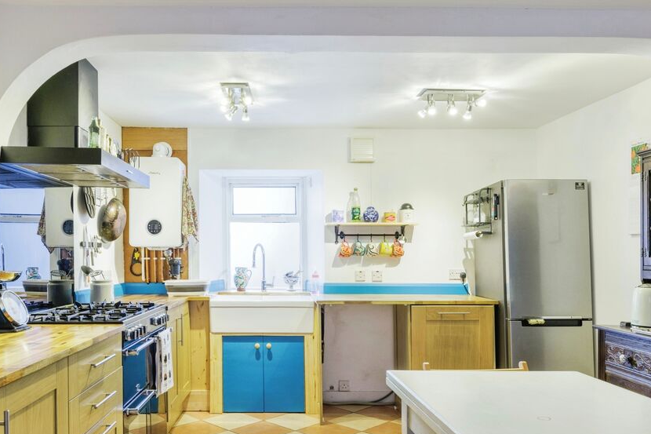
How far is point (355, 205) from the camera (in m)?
4.191
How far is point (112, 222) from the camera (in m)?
3.684
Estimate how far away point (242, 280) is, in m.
4.516
